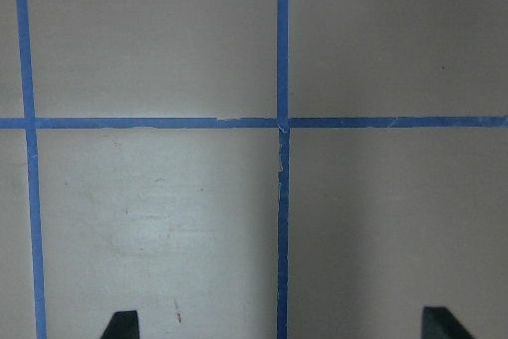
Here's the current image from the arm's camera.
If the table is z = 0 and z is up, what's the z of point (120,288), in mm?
approx. 0 millimeters

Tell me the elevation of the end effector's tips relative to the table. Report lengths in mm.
approx. 288 millimeters

